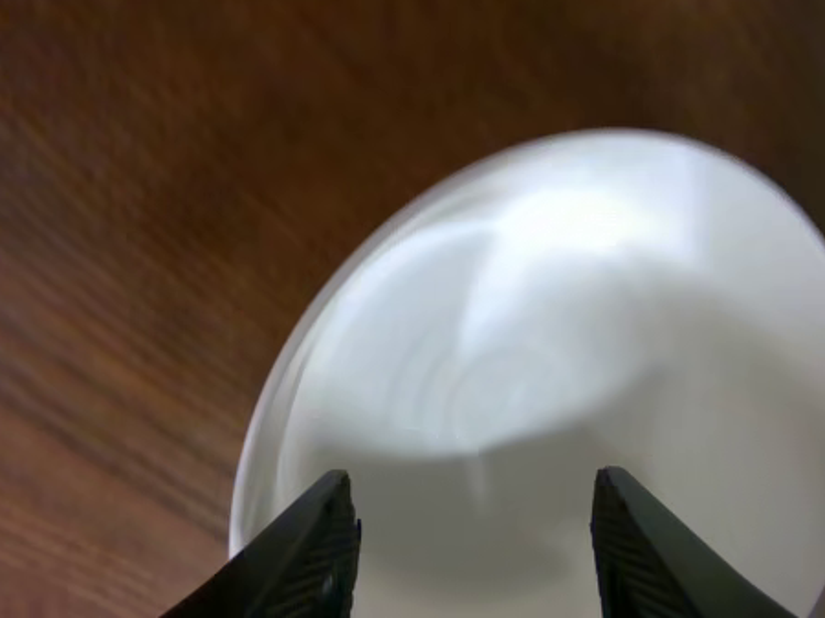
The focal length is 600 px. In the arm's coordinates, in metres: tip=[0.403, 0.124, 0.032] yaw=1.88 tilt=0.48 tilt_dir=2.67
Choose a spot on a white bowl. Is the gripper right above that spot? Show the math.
White bowl: pixel (585, 318)
Spot straight below the gripper: (412, 415)
Error right in the image ≈ 0.043 m
Error up in the image ≈ 0.021 m
Image right, in the arm's axes = (cos(yaw), sin(yaw)) = (cos(1.88), sin(1.88)) = (-0.304, 0.953)
Image up, in the arm's axes = (-sin(yaw), cos(yaw)) = (-0.953, -0.304)
Move = error right * image right + error up * image up = 0.043 * (-0.304, 0.953) + 0.021 * (-0.953, -0.304) = (-0.033, 0.035) m
Goal = tip + move = (0.403, 0.124) + (-0.033, 0.035) = (0.370, 0.159) m
Length of the move = sqrt((-0.033)^2 + 0.035^2) = 0.048 m
Lined up (within 0.02 m)? 0.048 >= 0.02, so no
